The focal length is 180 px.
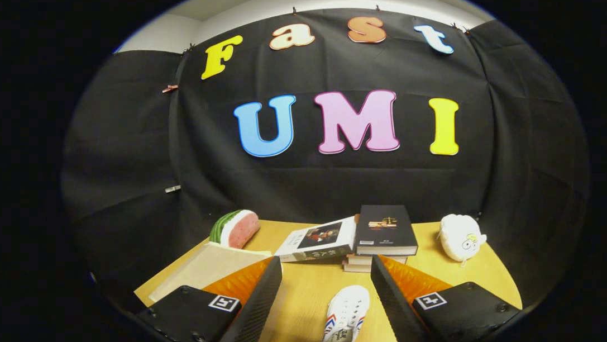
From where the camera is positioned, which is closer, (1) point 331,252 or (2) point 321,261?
(1) point 331,252

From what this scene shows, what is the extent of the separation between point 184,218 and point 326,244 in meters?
1.006

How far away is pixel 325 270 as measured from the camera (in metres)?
0.473

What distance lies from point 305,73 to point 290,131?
1.083 ft

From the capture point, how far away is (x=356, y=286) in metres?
0.339

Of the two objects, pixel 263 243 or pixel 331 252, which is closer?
pixel 331 252

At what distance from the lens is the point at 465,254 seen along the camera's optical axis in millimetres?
317

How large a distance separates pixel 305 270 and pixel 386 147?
643 mm

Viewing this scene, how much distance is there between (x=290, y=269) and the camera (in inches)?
19.59

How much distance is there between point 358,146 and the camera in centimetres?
77.2

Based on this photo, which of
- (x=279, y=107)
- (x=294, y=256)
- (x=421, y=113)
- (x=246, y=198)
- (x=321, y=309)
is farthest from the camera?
(x=246, y=198)

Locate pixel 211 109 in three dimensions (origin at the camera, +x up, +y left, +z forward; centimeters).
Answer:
(40.8, 53.9, 91.4)

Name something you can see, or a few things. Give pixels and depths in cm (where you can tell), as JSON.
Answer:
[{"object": "watermelon-slice toy", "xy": [235, 227], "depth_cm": 62.5}, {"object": "flat beige sheet", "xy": [206, 269]}, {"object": "white shoe", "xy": [345, 319], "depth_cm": 24.4}, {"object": "white plush toy", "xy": [460, 236], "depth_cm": 35.4}, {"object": "wooden table", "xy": [469, 274], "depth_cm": 26.6}]

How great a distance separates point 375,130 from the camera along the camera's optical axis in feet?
2.408

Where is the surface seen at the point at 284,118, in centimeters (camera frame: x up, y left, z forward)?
(28.2, 9.4, 82.3)

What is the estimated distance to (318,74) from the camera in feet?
2.403

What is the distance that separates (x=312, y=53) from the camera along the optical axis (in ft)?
2.325

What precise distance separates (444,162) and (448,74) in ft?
1.738
